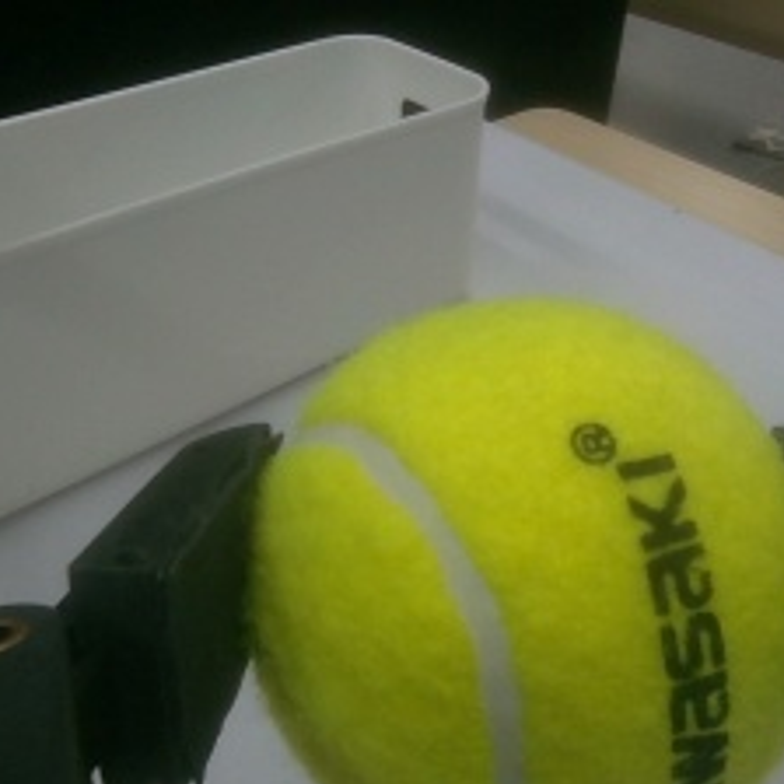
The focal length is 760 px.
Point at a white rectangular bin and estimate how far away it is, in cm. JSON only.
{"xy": [201, 222], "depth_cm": 24.0}
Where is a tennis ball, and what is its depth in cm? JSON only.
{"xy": [537, 572], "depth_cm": 5.9}
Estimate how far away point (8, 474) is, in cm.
24.5
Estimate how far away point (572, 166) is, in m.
0.469
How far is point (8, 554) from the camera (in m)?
0.248
